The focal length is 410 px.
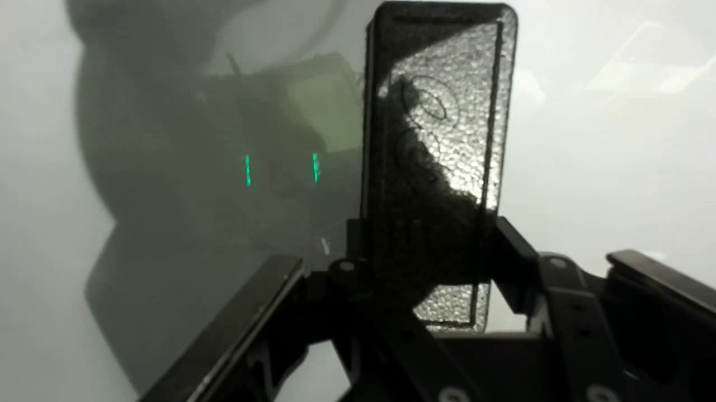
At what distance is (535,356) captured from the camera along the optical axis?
9.0 centimetres

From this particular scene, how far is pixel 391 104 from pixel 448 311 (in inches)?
3.12

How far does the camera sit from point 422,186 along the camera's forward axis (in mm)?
147

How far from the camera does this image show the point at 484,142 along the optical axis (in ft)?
0.476

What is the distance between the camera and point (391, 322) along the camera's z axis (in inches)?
3.59

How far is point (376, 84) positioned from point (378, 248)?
5.8cm

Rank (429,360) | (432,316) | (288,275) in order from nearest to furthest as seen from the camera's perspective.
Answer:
(429,360) < (288,275) < (432,316)

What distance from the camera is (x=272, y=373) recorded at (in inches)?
4.11

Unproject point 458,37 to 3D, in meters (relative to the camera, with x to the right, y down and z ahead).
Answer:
(0.034, -0.056, 0.139)

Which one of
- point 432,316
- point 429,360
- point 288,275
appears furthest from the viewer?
point 432,316

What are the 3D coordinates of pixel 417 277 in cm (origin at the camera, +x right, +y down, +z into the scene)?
(2.2, 2.8, 15.2)

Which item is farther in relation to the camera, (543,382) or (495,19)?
(495,19)

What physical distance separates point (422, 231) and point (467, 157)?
0.102 ft

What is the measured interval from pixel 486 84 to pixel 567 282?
7.0 centimetres

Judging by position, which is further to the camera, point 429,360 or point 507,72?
point 507,72

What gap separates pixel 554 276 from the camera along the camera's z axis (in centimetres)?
11.8

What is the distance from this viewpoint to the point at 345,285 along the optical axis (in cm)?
11.3

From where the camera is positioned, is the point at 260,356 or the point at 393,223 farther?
the point at 393,223

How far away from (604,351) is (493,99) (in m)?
0.089

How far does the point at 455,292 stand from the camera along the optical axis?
6.03 inches

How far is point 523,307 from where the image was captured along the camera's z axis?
134 millimetres

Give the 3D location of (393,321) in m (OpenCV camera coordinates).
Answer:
(0.008, 0.027, 0.092)

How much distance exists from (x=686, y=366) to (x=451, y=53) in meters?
0.110
